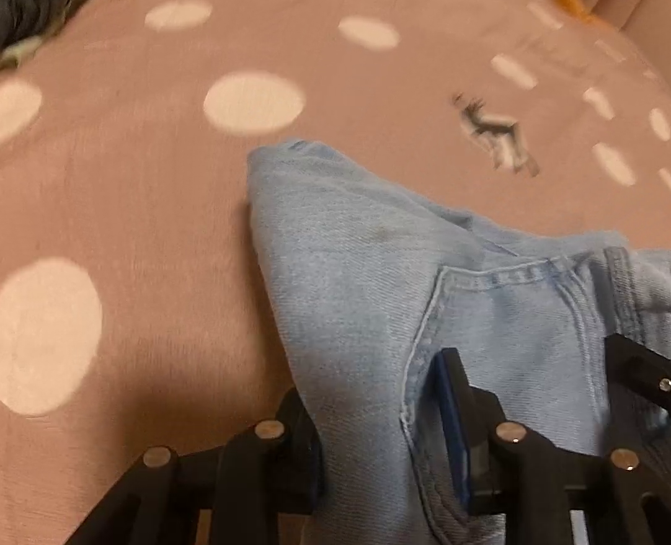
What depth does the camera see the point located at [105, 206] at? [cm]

roughly 16.3 cm

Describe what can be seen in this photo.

A piece of denim clothing with a stitched pocket sits on a patterned fabric with large round spots and a small deer-like figure. Black gripper parts with round metal fasteners reach in from the bottom and right edges, close to the denim.

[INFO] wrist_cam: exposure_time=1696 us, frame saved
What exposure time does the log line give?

The log line gives an exposure time of 1696 us.

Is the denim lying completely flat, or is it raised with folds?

The denim is raised with folds.

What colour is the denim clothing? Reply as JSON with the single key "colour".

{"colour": "light blue"}

